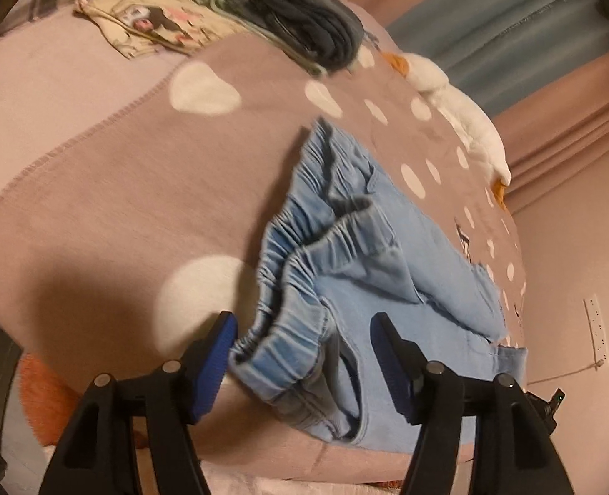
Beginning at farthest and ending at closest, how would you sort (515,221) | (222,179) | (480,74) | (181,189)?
(515,221)
(480,74)
(222,179)
(181,189)

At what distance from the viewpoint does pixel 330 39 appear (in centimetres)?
29.4

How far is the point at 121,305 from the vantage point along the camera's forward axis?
0.303 feet

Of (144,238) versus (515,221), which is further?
(515,221)

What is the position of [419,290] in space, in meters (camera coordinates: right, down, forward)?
(0.109, 0.041, 0.224)

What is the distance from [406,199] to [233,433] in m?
0.296

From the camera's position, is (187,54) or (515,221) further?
(515,221)

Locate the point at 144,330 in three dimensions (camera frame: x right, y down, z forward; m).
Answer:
(-0.073, 0.038, 0.096)

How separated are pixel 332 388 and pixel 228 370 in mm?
54

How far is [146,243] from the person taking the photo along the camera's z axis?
11.1 centimetres

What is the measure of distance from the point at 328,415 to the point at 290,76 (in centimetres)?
35.5

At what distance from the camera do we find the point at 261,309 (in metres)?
0.116

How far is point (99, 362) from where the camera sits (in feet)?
0.250

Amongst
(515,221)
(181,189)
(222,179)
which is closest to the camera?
(181,189)

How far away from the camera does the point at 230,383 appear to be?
0.359 ft

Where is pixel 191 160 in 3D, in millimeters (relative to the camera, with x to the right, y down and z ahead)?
(-72, -55, 145)

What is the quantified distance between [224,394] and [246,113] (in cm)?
20.9

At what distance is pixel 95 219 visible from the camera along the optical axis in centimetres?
9.5

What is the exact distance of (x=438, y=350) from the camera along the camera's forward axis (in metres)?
0.225

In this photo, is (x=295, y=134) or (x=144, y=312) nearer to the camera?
(x=144, y=312)

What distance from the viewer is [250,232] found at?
0.506 feet

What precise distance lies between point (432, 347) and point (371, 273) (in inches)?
5.11

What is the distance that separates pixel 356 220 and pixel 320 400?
0.100m
